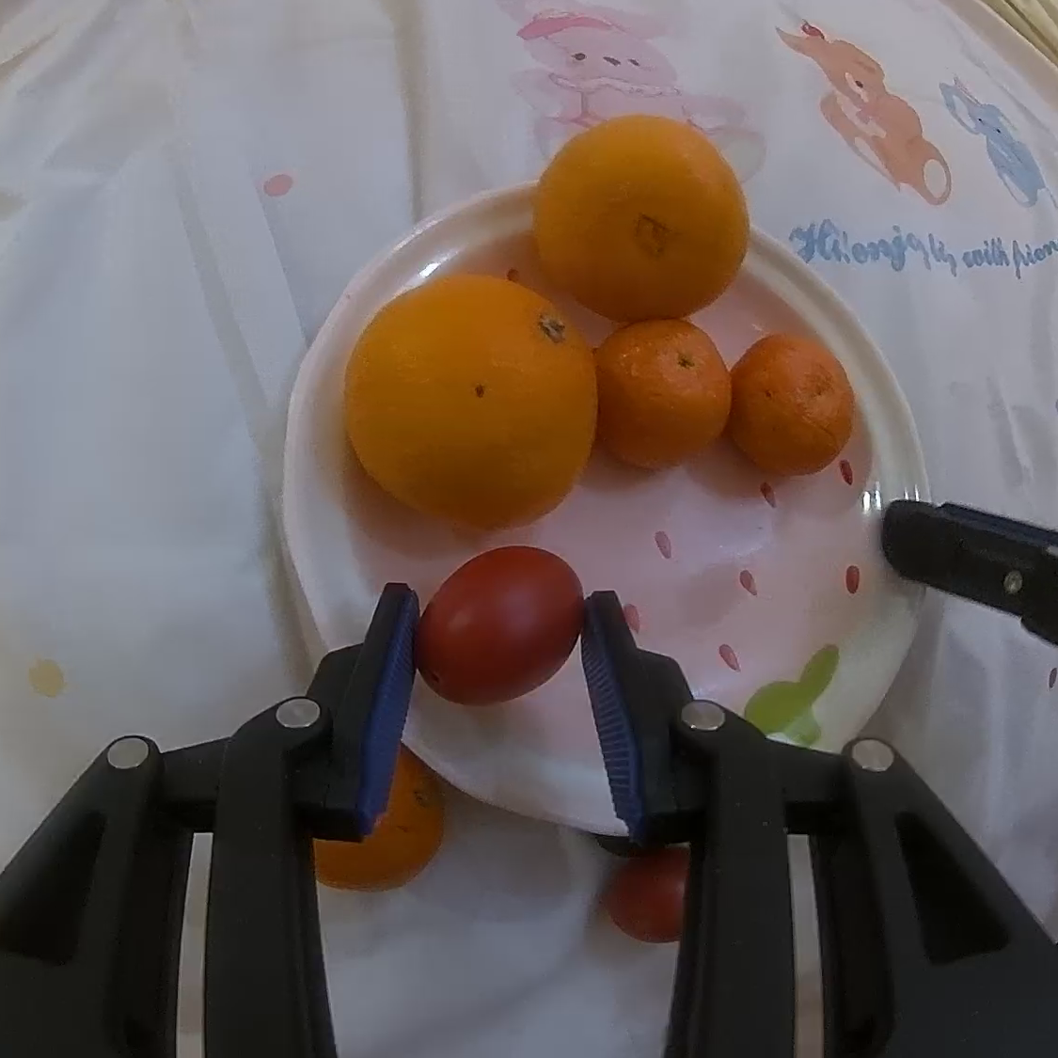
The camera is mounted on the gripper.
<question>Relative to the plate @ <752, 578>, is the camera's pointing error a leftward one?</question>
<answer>yes</answer>
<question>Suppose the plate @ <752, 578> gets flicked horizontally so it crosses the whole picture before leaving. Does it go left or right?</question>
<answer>left</answer>
